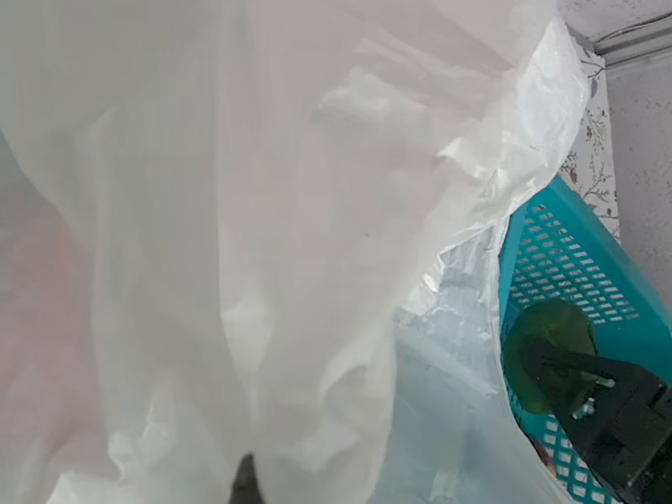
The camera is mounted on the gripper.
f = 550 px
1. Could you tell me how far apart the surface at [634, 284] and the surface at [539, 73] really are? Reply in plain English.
44.4 cm
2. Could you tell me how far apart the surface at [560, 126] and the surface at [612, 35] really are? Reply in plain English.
72.0 cm
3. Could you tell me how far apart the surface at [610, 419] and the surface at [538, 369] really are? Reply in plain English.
7.6 cm
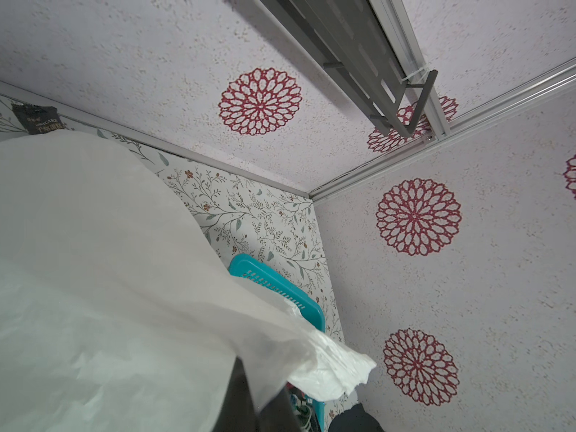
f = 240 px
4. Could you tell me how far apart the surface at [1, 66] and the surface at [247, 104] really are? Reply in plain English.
36.8 cm
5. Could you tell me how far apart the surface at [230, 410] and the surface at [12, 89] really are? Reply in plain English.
52.6 cm
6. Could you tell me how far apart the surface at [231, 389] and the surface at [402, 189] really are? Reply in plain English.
80.9 cm
